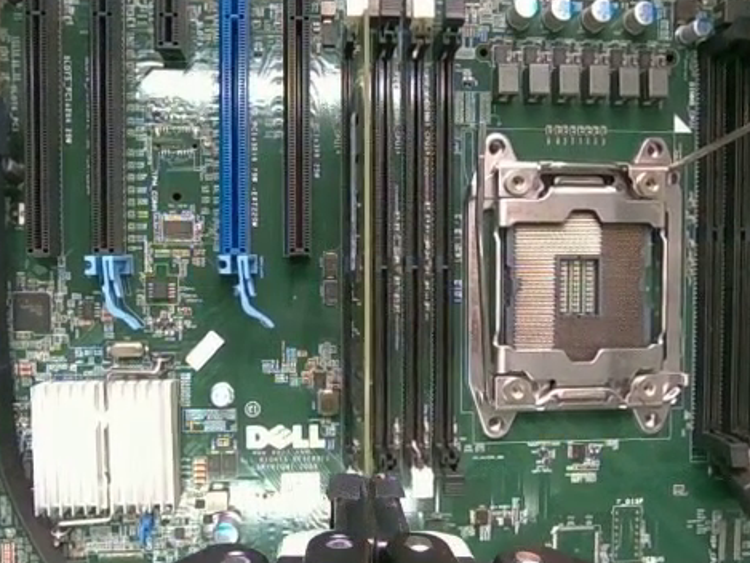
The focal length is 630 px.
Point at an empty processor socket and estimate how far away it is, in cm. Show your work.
Location: (574, 280)
Endpoints: (572, 165), (576, 408)
Apparent size = sqrt((576 - 572)**2 + (408 - 165)**2) = 243 px
True size ~ 8.2 cm
Distance from the camera = focal length * true size / apparent size = 630 * 8.2 / 243 = 21.3 cm
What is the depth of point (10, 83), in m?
0.20
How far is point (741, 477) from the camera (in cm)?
20.3
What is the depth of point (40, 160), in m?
0.20
